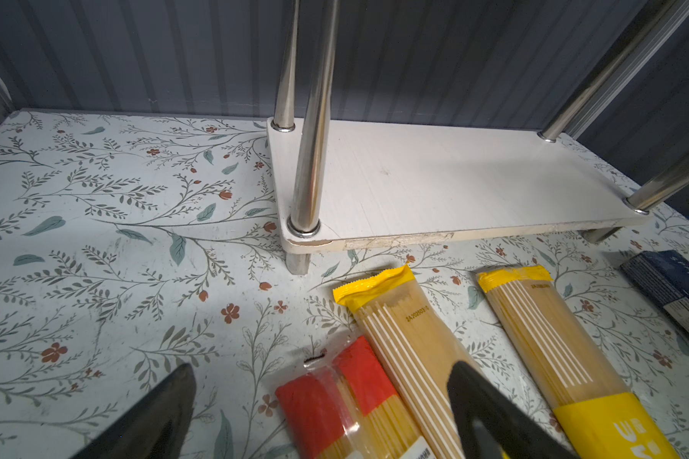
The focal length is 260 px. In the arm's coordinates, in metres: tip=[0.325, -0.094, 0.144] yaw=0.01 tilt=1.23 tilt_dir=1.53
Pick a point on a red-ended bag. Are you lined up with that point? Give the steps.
Red-ended bag: pixel (332, 397)
Going straight down, the gripper lands at: (296, 432)
Error right in the picture ≈ 0.023 m
Error up in the picture ≈ 0.017 m
Picture right, in the arm's axes = (cos(yaw), sin(yaw)) = (cos(0.01), sin(0.01)) = (1.000, 0.010)
Picture up, in the arm's axes = (-sin(yaw), cos(yaw)) = (-0.010, 1.000)
Move = error right × picture right + error up × picture up = 0.023 × (1.000, 0.010) + 0.017 × (-0.010, 1.000) = (0.023, 0.017) m
Target = tip + move = (0.325, -0.094) + (0.023, 0.017) = (0.348, -0.077) m
Distance to move = √(0.023² + 0.017²) = 0.029 m
Lined up (within 0.02 m)? 0.029 ≥ 0.02, so no
